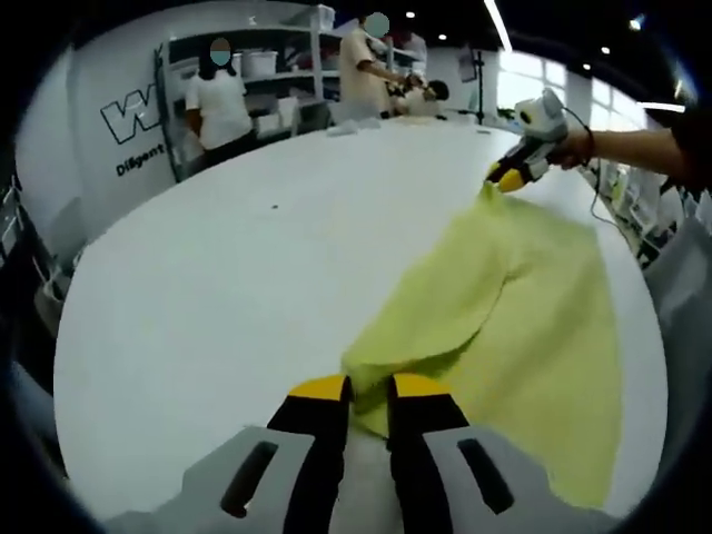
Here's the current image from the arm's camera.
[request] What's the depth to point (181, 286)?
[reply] About 20.1 centimeters
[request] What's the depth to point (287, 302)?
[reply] About 18.4 centimeters
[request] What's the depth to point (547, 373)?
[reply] About 11.3 centimeters
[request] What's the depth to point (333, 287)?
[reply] About 19.5 centimeters
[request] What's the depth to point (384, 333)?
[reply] About 15.2 centimeters
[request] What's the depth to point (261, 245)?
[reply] About 24.9 centimeters
